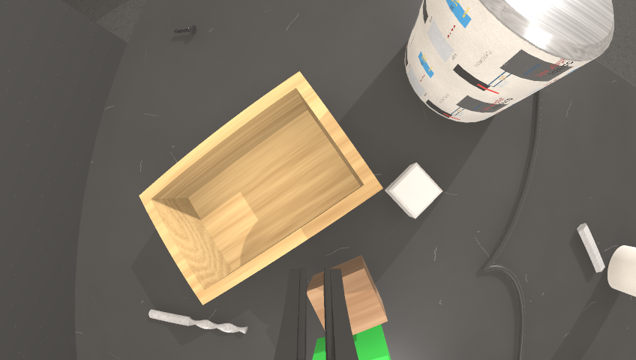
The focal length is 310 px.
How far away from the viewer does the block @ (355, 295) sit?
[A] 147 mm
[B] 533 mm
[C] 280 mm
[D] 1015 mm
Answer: A
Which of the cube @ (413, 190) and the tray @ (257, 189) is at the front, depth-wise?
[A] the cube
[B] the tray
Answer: A
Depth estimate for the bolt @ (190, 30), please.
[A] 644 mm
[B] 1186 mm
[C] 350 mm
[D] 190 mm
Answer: D
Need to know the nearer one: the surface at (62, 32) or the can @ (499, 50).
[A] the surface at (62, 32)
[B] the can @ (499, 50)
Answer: B
